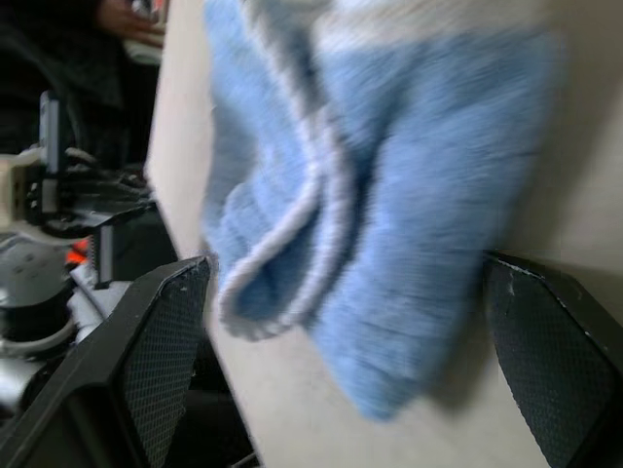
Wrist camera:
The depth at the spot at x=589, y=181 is 8 cm.
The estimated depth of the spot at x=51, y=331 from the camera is 34 cm.
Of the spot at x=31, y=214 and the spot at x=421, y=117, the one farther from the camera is the spot at x=31, y=214.
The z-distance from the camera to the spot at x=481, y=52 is 7 cm.
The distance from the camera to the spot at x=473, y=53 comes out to 7 cm.
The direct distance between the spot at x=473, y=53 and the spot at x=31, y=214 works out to 25 cm.
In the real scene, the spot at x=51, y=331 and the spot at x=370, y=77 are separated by 38 cm, point to point.
